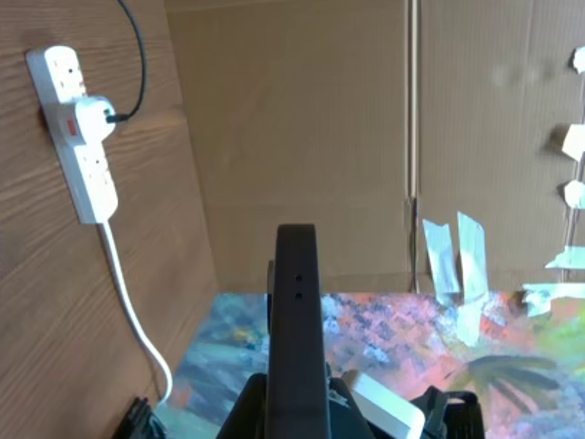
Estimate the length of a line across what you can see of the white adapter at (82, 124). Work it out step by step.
Real size ≈ 20.4 cm
Edges: (57, 46), (112, 213)
Size in the image = √((112 - 57)² + (213 - 46)²) = 176 px
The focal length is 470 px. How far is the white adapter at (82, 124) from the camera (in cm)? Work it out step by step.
Distance from the camera = focal length · real size / size in the image = 470 · 20.4 / 176 = 54.5 cm
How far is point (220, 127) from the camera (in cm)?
92.9
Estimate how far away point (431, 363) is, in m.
1.114
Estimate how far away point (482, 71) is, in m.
0.829
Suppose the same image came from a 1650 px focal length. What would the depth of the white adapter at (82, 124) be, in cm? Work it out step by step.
Distance from the camera = focal length · real size / size in the image = 1650 · 20.4 / 176 = 191.2 cm
